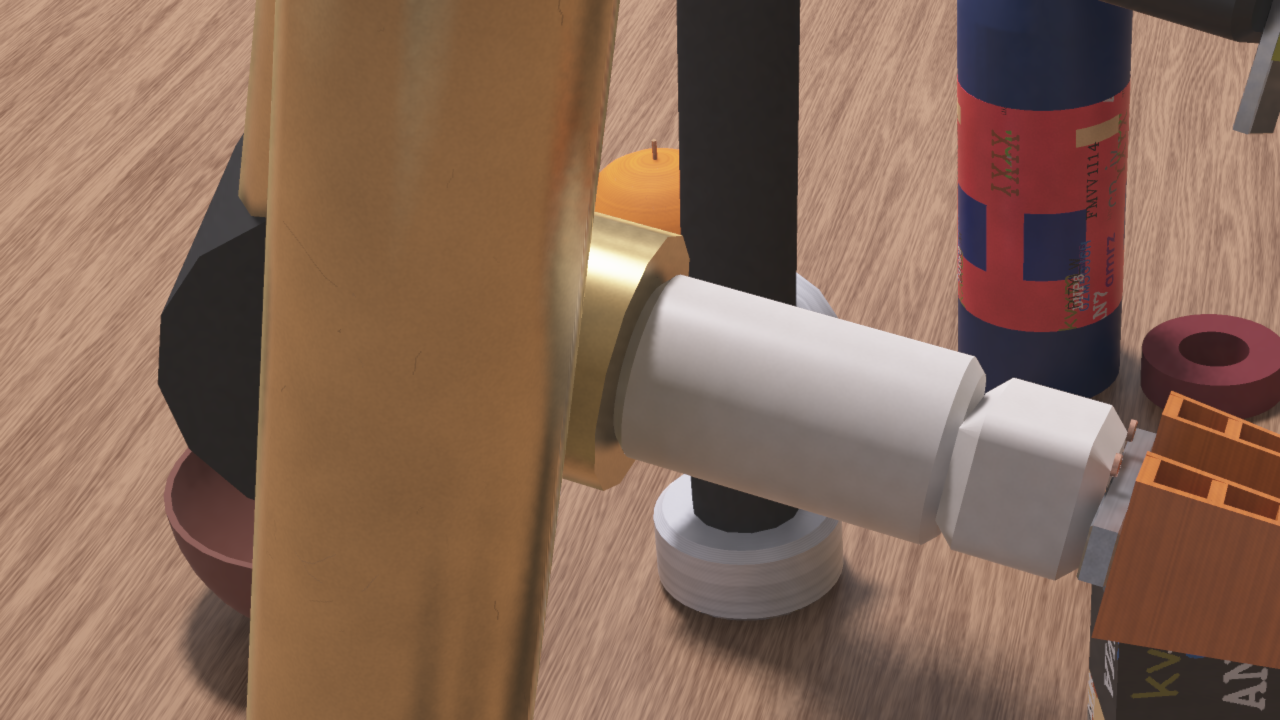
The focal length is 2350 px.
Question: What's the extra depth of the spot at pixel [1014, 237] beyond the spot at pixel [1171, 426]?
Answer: 53.0 centimeters

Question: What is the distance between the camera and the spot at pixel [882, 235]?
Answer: 124.6 centimeters

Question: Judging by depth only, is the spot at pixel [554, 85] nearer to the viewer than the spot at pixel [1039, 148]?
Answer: Yep

